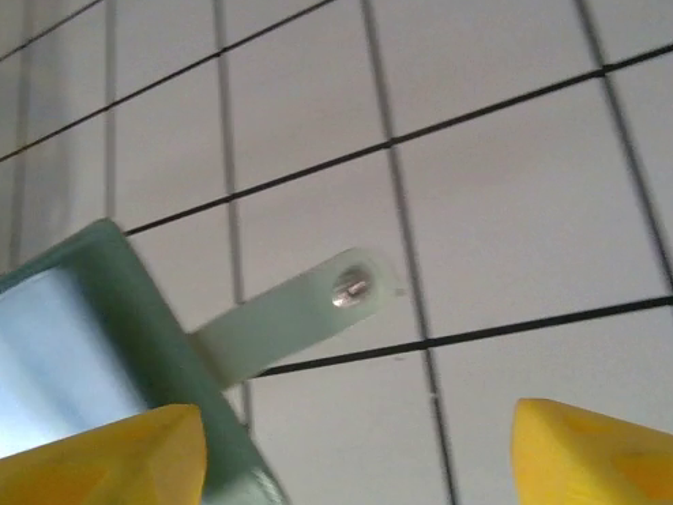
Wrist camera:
**Question:** Who is nearer to the camera, point 616,331 or point 214,121? Answer in JSON.
**Answer:** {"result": "point 616,331"}

**Question:** depth from camera for point 323,351
Report lengths in m. Answer in JSON.
**Answer:** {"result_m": 0.264}

**Question:** Quick one: point 87,143 or point 670,385, which is farther out from the camera? Answer in JSON.
**Answer:** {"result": "point 87,143"}

**Question:** Estimate the camera's range to point 602,30. Report lengths in m. Answer in JSON.
**Answer:** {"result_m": 0.229}

**Question:** From point 323,351, how far is point 63,286? Report lengths in m. Answer in JSON.
**Answer:** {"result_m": 0.142}

**Question:** So how far away from us is point 63,286 in this picture? Report lengths in m. Answer in JSON.
**Answer:** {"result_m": 0.145}

